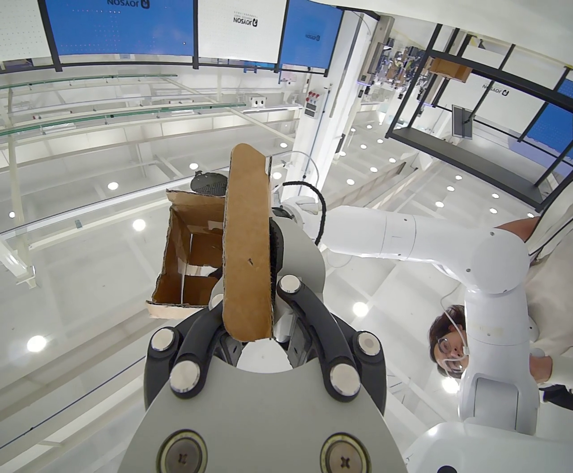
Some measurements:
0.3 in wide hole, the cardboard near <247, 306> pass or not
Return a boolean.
false
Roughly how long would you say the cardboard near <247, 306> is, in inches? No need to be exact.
3 in
